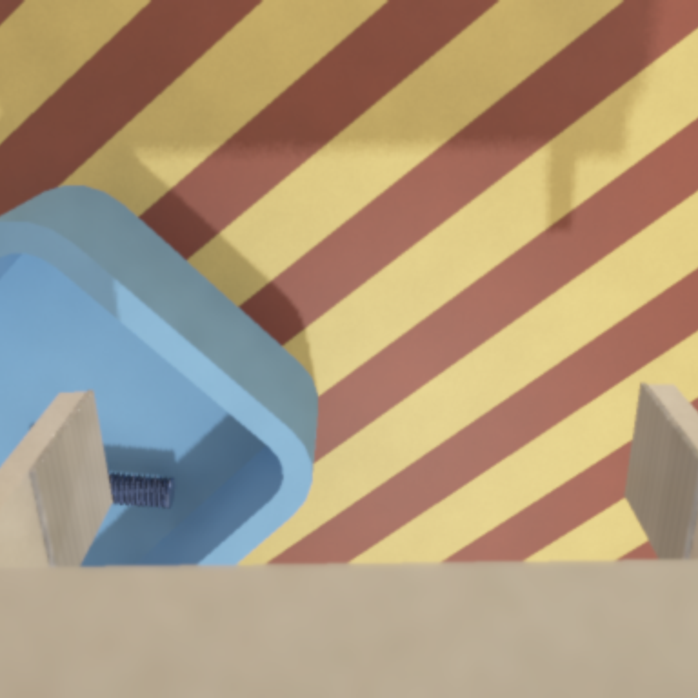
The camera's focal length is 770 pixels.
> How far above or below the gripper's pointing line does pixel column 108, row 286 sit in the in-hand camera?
Just 20 mm up.
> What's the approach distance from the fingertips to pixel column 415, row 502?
59 mm forward.
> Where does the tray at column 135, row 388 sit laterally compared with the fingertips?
It comes to 56 mm left.
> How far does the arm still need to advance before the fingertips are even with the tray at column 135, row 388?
Estimated 55 mm.
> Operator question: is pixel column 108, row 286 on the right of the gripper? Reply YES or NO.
NO
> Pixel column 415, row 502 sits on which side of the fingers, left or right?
Looks like right.
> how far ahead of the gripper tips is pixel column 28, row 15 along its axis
Something like 59 mm.
